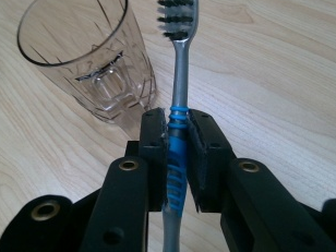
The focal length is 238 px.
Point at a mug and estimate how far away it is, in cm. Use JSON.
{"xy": [89, 56], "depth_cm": 13.1}
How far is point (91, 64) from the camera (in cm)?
13.8
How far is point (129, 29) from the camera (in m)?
0.144
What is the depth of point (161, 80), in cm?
23.6
